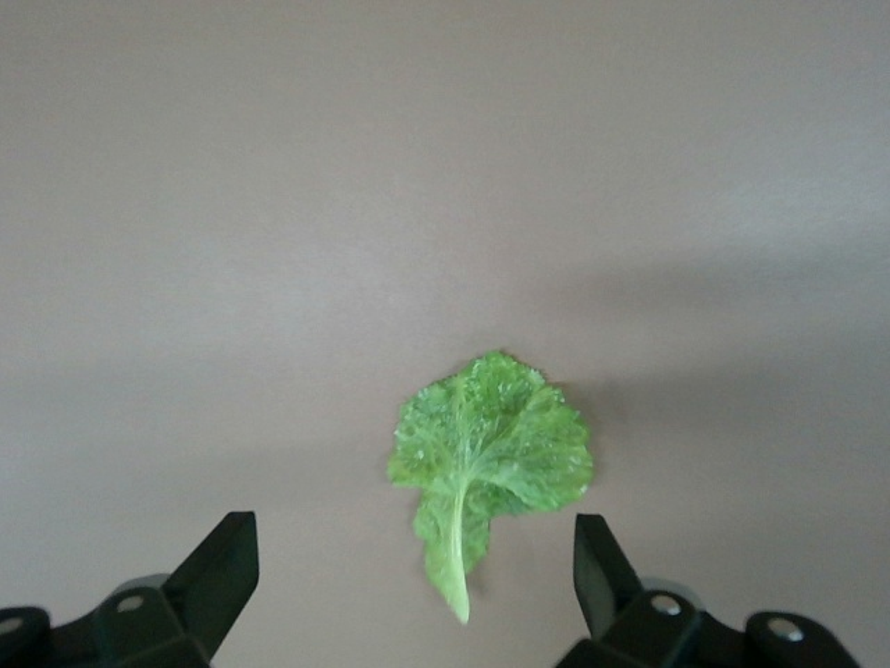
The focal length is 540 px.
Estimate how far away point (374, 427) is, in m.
0.368
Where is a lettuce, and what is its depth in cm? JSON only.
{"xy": [488, 459], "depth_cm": 34.4}
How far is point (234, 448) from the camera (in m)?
0.382
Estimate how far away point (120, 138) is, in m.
0.368
